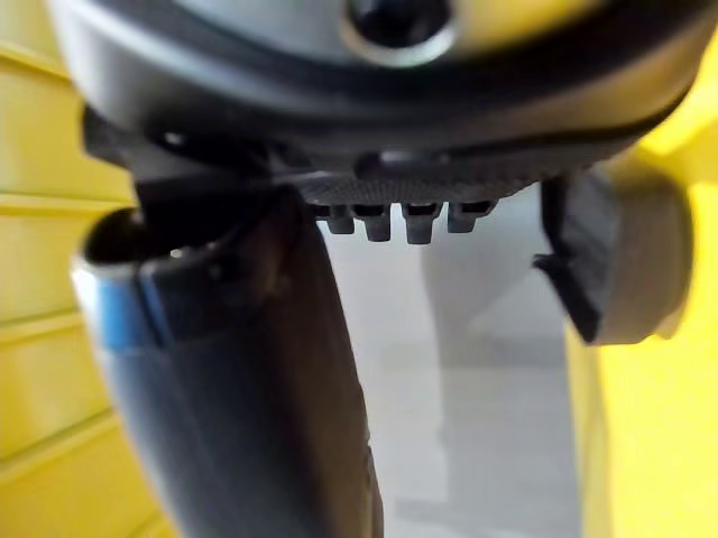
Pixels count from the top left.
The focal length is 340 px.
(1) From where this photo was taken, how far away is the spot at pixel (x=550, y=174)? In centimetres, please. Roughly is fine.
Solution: 6 centimetres
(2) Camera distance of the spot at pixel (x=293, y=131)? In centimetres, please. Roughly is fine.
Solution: 5 centimetres
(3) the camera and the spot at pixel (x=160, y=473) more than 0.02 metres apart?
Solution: yes
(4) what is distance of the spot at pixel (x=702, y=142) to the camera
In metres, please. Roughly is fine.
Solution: 0.14 metres
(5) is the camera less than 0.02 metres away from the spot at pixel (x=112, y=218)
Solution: no
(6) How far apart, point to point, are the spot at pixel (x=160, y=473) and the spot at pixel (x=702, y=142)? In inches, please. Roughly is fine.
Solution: 8 inches
